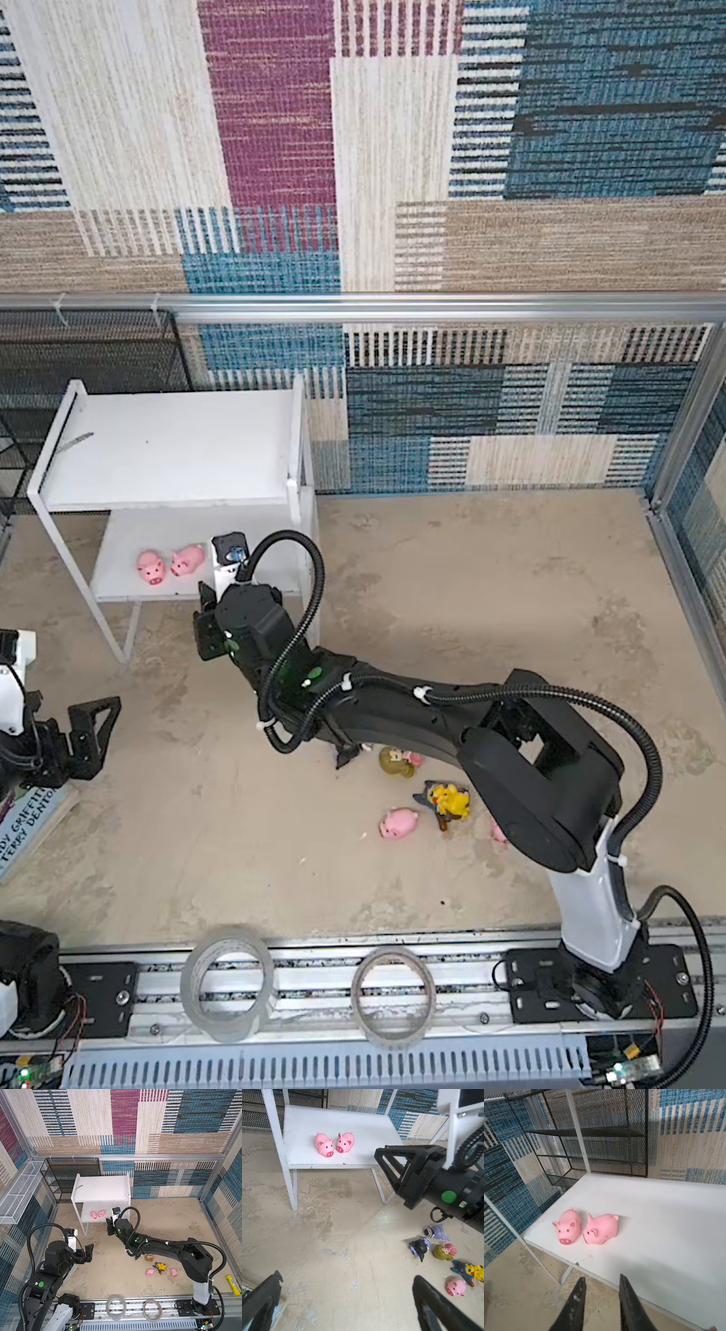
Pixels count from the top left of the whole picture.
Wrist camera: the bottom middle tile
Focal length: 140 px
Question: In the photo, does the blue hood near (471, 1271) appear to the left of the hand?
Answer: no

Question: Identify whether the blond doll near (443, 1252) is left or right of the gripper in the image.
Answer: right

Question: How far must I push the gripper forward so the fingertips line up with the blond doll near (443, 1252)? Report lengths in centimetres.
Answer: approx. 21.1 cm

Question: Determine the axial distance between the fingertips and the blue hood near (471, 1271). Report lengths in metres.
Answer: approx. 0.179 m

